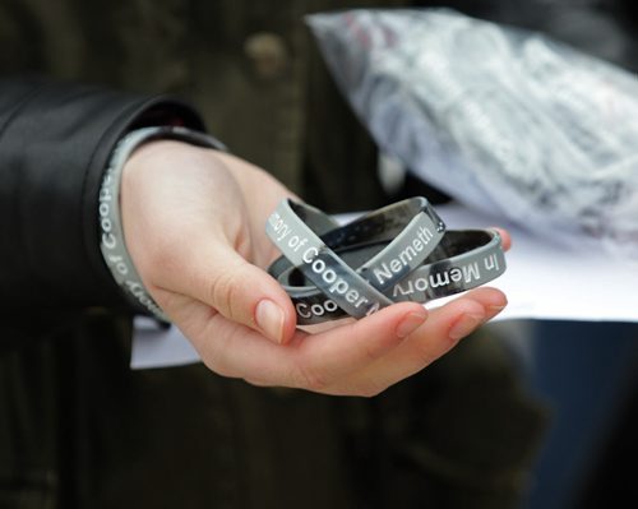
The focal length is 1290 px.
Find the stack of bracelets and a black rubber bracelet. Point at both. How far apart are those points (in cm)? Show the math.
Stack of bracelets: at (375, 258), depth ≈ 36.1 cm
Black rubber bracelet: at (417, 286), depth ≈ 36.4 cm
Difference in the image plane ≈ 1.4 cm
Depth difference = 36.4 - 36.1 = 0.3 cm
Total distance = sqrt(difference in the image plane^2 + depth difference^2) = sqrt(1.4^2 + 0.3^2) = 1.4 cm
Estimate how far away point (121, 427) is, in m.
0.498
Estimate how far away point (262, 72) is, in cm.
47.5
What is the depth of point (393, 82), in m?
0.476
